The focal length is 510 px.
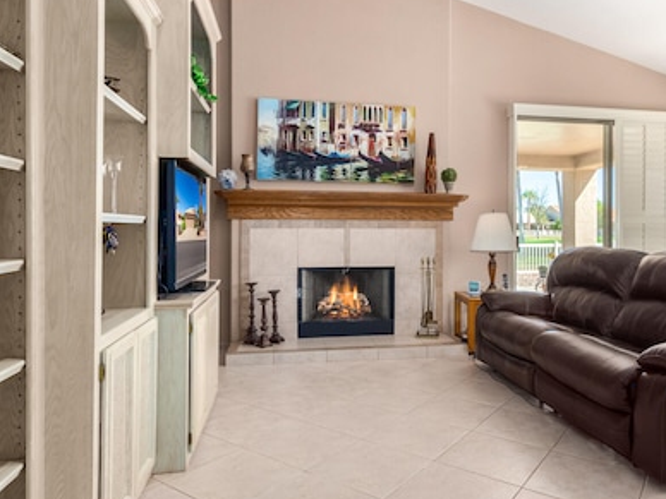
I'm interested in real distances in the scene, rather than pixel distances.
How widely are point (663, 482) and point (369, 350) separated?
2.48m

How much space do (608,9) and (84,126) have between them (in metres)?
4.41

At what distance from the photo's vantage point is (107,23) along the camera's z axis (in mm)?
2344

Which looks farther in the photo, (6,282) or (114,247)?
(114,247)

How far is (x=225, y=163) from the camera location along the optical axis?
4549mm

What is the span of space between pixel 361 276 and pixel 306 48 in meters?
2.11

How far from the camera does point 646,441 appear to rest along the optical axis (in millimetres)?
2099

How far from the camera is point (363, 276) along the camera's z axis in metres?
4.75

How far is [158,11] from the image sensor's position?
237 cm

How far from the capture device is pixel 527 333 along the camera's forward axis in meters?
3.11

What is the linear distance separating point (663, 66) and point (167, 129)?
501 cm

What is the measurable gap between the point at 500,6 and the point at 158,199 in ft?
13.0

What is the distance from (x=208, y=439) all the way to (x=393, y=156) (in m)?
2.88

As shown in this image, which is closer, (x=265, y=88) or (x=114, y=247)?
(x=114, y=247)

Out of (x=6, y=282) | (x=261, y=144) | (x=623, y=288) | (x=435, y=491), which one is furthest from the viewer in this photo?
(x=261, y=144)

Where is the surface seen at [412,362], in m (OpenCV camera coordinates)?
(0.67, 0.93, 4.19)

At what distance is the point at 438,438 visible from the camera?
2695mm

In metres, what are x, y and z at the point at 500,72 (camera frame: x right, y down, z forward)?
(1.69, -1.78, 4.91)

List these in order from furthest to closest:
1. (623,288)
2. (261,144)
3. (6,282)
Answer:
1. (261,144)
2. (623,288)
3. (6,282)

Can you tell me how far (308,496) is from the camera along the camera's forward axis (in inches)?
85.0

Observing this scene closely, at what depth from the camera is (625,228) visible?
4955 millimetres

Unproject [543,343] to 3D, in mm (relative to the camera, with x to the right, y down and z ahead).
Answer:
(1226, 546, 2866)
